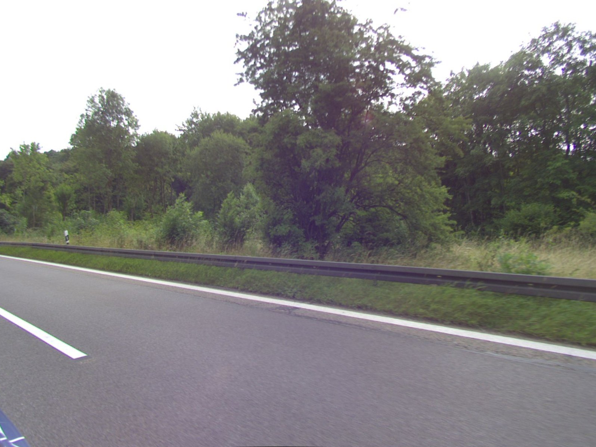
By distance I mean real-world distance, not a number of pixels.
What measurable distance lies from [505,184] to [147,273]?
114 feet

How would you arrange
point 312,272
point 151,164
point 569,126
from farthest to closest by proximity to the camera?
point 151,164, point 569,126, point 312,272

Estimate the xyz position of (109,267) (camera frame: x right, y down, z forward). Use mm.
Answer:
(-6804, 1557, 13152)

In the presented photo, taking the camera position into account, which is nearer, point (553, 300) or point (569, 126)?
point (553, 300)

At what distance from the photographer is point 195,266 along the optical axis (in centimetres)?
1079

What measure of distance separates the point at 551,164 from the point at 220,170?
28.6m

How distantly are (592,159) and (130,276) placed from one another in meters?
33.6

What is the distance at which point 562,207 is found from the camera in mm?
30523

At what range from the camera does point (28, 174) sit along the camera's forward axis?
2566 inches

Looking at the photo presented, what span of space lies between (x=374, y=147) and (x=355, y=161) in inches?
51.1

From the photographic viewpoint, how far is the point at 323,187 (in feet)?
38.7

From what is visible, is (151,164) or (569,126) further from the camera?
(151,164)

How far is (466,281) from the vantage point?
6.16 m

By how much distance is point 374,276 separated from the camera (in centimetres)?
721

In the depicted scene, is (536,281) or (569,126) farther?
(569,126)

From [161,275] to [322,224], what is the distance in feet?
18.3

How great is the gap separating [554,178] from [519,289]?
113 feet

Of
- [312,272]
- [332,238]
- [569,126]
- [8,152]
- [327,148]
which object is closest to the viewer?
[312,272]

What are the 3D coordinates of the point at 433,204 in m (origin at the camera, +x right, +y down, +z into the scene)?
(4.21, -0.57, 11.79)

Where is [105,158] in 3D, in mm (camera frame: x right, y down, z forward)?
(-27337, -8992, 51772)

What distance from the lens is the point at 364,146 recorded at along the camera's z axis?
36.7 ft

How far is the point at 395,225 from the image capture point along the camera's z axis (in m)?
13.3

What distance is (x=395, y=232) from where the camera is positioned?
11605 millimetres
